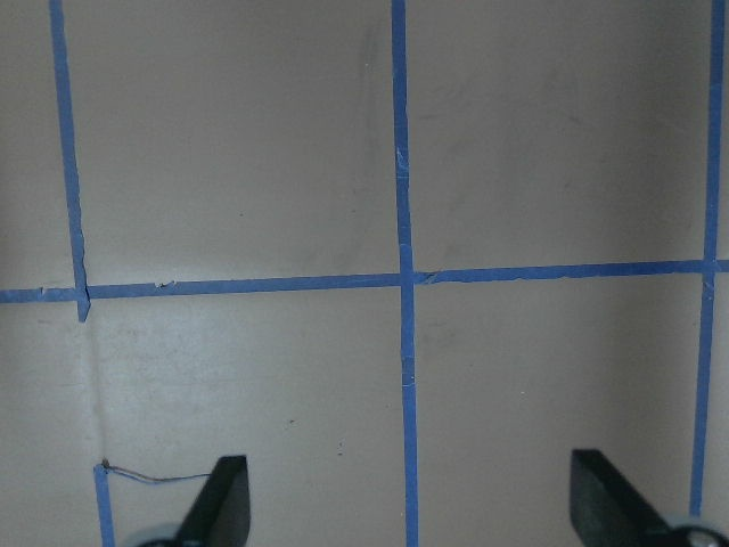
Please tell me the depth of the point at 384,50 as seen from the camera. 38.5 centimetres.
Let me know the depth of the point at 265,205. 39.7 centimetres.
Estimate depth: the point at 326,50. 38.3 centimetres.
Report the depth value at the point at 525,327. 41.7 centimetres.
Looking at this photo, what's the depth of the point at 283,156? 39.2 centimetres.
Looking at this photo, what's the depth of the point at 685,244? 41.3 centimetres.
